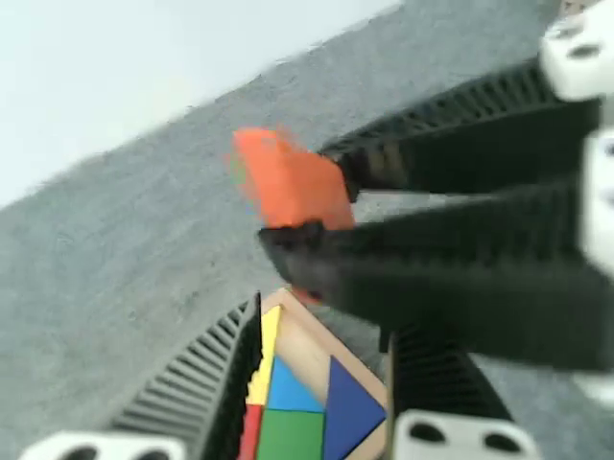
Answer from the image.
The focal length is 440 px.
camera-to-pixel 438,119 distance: 9.2 centimeters.
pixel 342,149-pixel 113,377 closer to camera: Pixel 342,149.
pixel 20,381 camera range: 28.3 centimeters.
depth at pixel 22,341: 29.9 centimeters.
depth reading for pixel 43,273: 32.6 centimeters.
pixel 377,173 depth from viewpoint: 10.0 centimeters.
